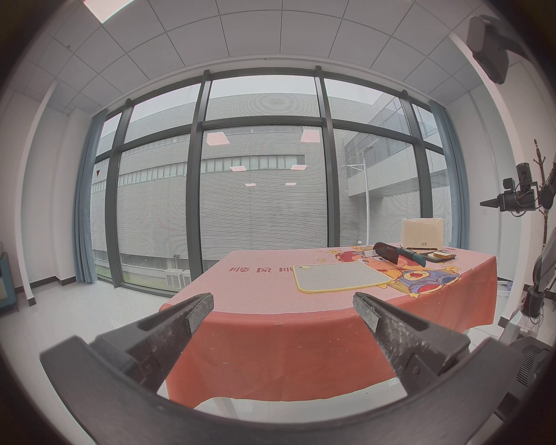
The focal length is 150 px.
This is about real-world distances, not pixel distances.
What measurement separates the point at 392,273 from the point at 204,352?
0.53 m

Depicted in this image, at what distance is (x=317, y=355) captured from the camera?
22.0 centimetres

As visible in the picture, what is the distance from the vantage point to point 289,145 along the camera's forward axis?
1.58 metres

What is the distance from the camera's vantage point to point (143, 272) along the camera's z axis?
157.9cm

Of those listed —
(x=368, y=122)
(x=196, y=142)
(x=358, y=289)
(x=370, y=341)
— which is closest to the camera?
(x=370, y=341)

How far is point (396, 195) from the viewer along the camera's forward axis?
1.61 m

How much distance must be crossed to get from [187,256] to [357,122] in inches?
100.75

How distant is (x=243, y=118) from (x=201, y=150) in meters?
0.60

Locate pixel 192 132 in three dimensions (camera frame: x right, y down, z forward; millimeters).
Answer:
(-948, -994, 1403)

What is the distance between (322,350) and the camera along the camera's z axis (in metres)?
0.22

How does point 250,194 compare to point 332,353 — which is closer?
point 332,353

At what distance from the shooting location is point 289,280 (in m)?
0.41

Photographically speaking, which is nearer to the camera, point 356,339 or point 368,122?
point 356,339

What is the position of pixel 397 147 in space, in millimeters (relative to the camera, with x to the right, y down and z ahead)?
(1618, -994, 1589)

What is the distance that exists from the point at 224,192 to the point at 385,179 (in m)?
1.93

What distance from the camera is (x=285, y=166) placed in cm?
159.3

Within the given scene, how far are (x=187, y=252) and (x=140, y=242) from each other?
774mm

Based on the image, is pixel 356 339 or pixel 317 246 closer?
pixel 356 339

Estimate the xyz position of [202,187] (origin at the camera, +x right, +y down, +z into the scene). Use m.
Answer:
(-0.842, -0.381, 1.578)

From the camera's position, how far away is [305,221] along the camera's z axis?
1615 mm

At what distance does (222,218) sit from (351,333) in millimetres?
1576

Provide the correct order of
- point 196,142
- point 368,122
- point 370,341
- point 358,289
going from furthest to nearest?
point 368,122 > point 196,142 > point 358,289 > point 370,341

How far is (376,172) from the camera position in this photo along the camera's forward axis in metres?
1.59
